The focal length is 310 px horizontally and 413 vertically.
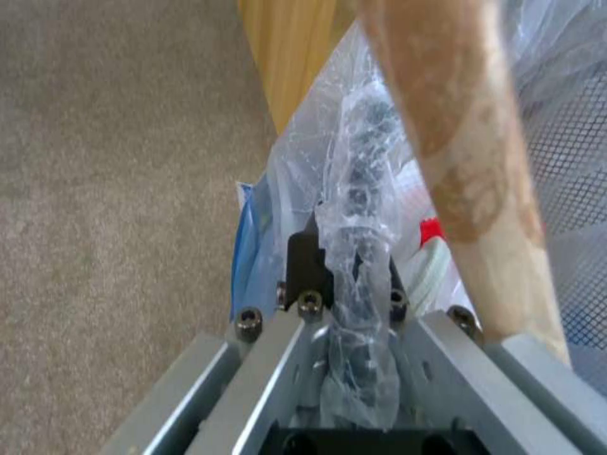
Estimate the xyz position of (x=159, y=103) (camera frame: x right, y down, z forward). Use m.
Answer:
(-0.262, -0.174, 0.561)

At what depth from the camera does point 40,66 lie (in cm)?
53.5

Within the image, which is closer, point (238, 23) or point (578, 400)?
point (578, 400)

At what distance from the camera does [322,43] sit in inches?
17.12

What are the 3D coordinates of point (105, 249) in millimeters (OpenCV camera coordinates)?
(-282, 22, 440)

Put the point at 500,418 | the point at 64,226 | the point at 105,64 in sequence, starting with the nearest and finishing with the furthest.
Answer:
1. the point at 500,418
2. the point at 64,226
3. the point at 105,64

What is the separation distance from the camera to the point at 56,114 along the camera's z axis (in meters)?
0.507

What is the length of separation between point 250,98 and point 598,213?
54.4cm

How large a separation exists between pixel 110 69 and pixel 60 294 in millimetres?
333

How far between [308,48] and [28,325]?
0.471 m

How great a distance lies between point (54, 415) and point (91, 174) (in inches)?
10.37

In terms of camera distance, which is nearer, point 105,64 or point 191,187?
point 191,187

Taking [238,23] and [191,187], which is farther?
[238,23]

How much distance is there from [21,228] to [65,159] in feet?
0.325

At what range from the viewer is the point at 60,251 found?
16.75 inches

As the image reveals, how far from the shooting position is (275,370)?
0.244 ft

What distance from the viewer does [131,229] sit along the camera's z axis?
1.509ft

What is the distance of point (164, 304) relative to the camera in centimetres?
42.9

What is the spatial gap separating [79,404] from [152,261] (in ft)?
0.512

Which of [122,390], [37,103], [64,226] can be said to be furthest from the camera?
[37,103]

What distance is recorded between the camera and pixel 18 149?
1.539 feet

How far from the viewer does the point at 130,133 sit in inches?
20.60

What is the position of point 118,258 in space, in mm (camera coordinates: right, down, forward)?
(-263, 30, 440)
